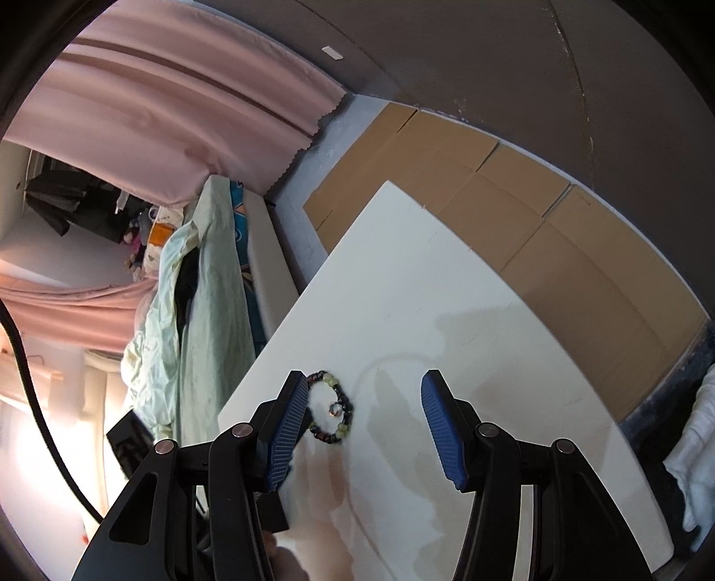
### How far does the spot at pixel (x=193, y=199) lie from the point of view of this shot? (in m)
around 1.183 m

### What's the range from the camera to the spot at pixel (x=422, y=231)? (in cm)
around 19.0 cm

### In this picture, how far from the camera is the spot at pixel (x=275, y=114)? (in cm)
around 113.0 cm

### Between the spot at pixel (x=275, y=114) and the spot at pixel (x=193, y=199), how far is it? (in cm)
around 62.2 cm

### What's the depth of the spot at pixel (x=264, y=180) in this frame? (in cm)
around 139.9 cm

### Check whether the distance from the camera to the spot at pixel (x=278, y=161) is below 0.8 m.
no

